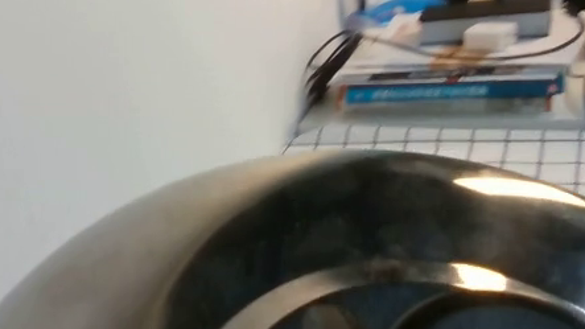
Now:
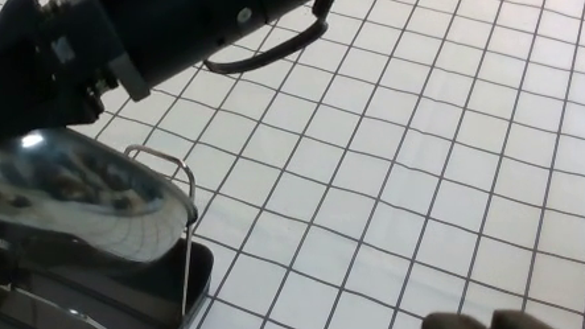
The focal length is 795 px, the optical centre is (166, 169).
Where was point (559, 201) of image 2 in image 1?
out of view
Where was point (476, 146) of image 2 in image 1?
out of view
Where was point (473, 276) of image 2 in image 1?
out of view
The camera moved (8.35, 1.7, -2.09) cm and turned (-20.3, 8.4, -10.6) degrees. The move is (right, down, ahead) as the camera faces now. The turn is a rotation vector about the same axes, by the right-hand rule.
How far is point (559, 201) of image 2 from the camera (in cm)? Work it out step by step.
In image 1: out of view, so can't triangulate
Depth by eye ≈ 67.6 cm
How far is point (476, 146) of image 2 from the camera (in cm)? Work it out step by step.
In image 1: out of view, so can't triangulate
Depth by eye ≈ 72.9 cm
